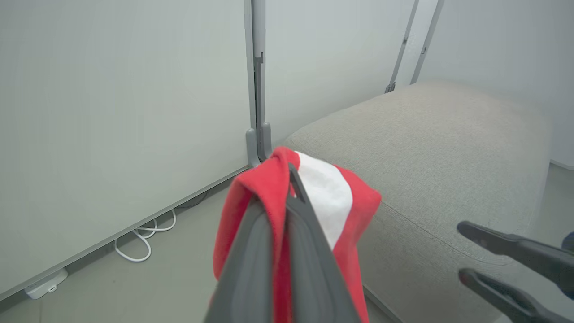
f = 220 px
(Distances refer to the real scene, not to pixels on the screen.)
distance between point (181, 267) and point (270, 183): 702 mm
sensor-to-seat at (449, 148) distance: 509 mm
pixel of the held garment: (274, 186)
